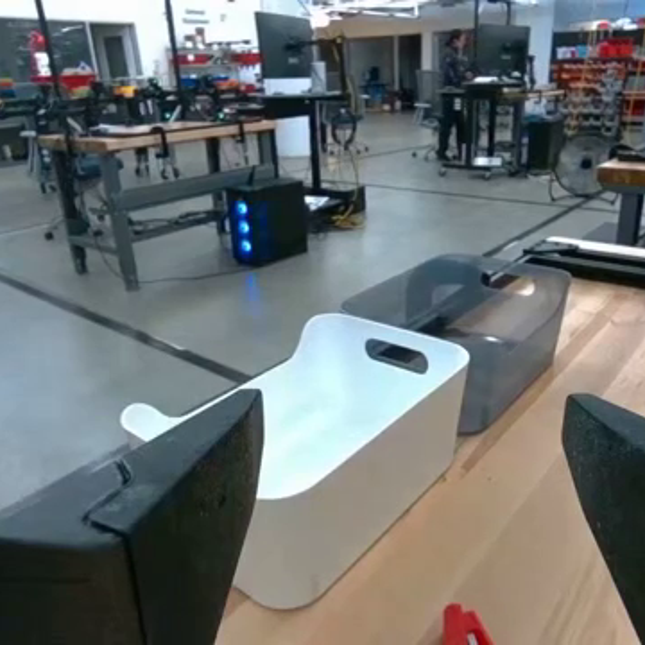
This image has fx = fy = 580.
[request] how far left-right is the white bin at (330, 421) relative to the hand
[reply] 1.7 inches left.
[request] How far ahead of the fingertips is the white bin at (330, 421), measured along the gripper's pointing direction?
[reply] 12.0 inches.
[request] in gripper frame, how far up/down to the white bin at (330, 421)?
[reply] 6.6 inches down.
